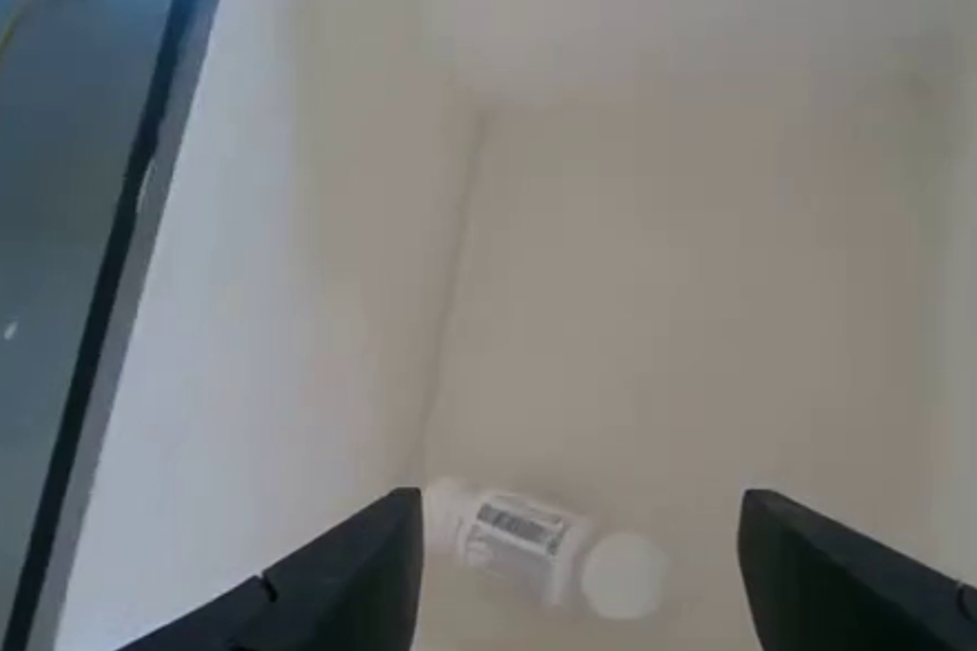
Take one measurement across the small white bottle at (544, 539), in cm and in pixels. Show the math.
Actual size ~ 4.9 cm
Edge pixels: (526, 592), (555, 508)
Size in pixels = sqrt((555 - 526)**2 + (592 - 508)**2) = 89 px
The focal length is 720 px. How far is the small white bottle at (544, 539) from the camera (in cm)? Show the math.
Depth = focal length * actual size / size in pixels = 720 * 4.9 / 89 = 39.6 cm
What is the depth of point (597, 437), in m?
0.404
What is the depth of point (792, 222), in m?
0.393
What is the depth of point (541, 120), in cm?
44.9
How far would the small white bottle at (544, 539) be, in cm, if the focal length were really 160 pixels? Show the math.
Depth = focal length * actual size / size in pixels = 160 * 4.9 / 89 = 8.8 cm
